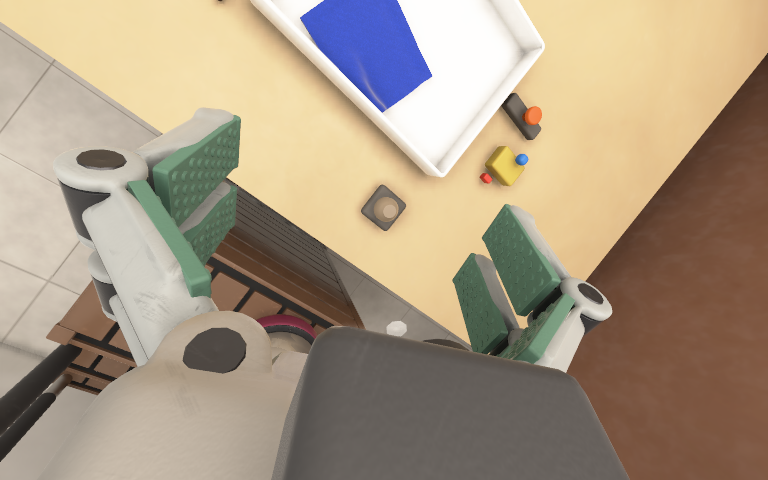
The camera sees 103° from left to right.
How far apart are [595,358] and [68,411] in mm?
1823

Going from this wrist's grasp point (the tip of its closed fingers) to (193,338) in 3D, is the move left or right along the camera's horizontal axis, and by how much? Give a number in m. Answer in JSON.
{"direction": "left", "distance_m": 0.021}

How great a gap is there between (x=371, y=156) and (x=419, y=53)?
20.0 cm

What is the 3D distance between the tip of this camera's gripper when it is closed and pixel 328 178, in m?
0.460

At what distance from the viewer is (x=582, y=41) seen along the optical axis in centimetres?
66.7

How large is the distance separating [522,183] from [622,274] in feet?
1.791

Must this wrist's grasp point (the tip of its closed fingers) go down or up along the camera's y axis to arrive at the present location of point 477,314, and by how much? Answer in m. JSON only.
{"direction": "down", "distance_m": 0.043}

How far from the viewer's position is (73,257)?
46.37 inches

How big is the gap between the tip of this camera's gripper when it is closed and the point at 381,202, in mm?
453

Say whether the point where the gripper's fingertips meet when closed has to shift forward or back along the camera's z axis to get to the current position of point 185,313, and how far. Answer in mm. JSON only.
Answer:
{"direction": "back", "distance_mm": 81}

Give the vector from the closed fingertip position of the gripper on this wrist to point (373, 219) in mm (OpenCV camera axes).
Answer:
(-13, -29, 469)

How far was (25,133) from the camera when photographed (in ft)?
3.419

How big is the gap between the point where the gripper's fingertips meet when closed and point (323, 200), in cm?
46.2

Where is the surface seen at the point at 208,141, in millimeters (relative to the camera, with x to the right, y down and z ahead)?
(-52, -29, 91)

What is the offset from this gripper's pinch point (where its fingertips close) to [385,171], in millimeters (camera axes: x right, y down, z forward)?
(11, -124, 469)

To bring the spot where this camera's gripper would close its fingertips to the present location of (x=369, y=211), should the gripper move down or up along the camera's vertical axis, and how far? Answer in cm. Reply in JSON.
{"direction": "up", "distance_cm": 4.5}

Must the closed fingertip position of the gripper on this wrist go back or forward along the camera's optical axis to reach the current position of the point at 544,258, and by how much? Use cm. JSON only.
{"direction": "back", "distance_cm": 2.9}

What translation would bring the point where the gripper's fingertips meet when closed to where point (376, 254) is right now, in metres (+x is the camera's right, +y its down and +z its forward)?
(-0.008, 0.042, 0.511)

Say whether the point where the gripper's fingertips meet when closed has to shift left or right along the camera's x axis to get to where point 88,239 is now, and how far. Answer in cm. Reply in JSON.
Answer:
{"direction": "left", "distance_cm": 6.2}

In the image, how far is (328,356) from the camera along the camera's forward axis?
27 millimetres
